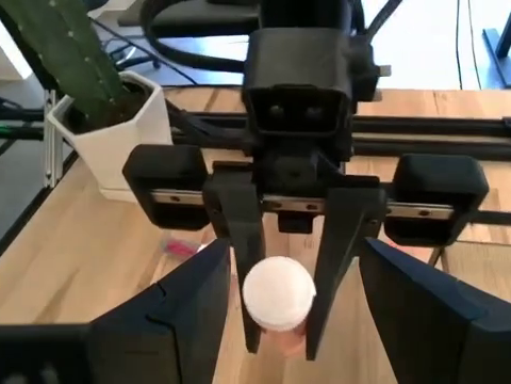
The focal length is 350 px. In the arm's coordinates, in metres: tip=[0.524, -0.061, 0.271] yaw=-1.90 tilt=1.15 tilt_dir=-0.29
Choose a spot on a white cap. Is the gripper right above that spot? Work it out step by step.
White cap: at (278, 287)
Spot straight below the gripper: (302, 292)
Gap right in the image ≈ -0.008 m
Gap up in the image ≈ 0.002 m
Image right, in the arm's axes = (cos(yaw), sin(yaw)) = (cos(-1.90), sin(-1.90)) = (-0.323, -0.946)
Image up, in the arm's axes = (-sin(yaw), cos(yaw)) = (0.946, -0.323)
Move = gap right · image right + gap up · image up = -0.008 · (-0.323, -0.946) + 0.002 · (0.946, -0.323) = (0.004, 0.007) m
Target = tip + move = (0.524, -0.061) + (0.004, 0.007) = (0.528, -0.054) m
Distance to move = √(0.004² + 0.007²) = 0.008 m
Lined up (within 0.02 m)? 0.008 < 0.02, so yes
